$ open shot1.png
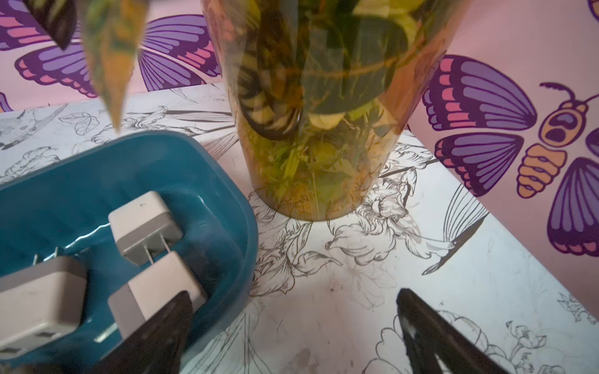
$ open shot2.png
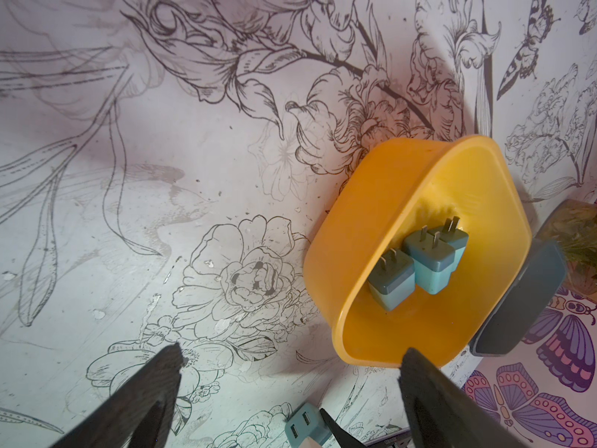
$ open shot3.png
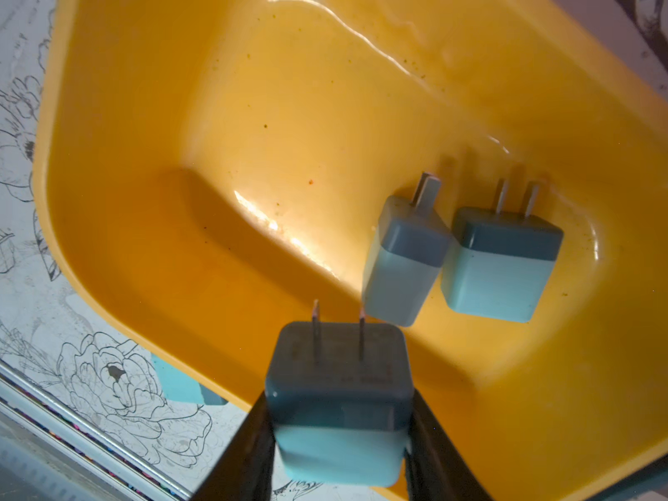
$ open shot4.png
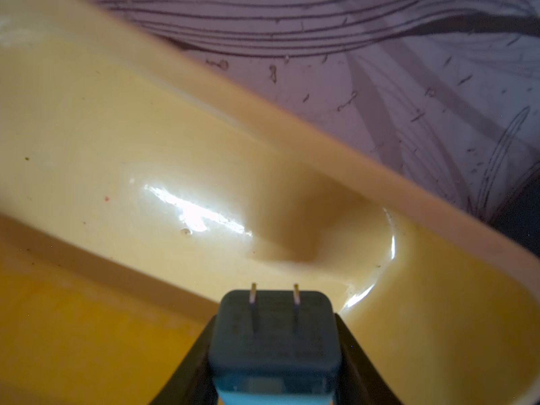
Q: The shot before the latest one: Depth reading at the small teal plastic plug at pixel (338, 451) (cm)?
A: Estimated at 8.2cm.
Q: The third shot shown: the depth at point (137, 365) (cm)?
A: Somewhere near 22.4cm.
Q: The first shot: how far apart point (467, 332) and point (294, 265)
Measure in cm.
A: roughly 13.7cm
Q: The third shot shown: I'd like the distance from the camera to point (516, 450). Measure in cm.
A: Somewhere near 14.1cm.
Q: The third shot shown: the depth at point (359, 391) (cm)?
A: Approximately 7.4cm.
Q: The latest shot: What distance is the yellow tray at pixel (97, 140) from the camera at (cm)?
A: I'd estimate 10.9cm.
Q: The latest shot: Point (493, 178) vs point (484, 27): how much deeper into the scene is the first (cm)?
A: Depth difference is 2.2cm.
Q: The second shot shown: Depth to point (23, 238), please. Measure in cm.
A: Roughly 11.4cm.
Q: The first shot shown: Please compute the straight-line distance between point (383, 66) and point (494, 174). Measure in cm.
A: They're about 24.6cm apart.
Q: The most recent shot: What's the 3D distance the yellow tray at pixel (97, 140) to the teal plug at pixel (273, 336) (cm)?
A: It comes to 11.2cm.
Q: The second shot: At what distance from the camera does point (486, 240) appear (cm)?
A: Maybe 27.8cm.
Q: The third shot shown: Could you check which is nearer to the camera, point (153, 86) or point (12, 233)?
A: Should be point (153, 86).
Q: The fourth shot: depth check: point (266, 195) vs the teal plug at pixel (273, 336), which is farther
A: Point (266, 195) is further away.
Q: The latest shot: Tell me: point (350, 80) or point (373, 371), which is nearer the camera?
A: That's point (373, 371).
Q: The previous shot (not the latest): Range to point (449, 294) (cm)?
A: 13.9cm.
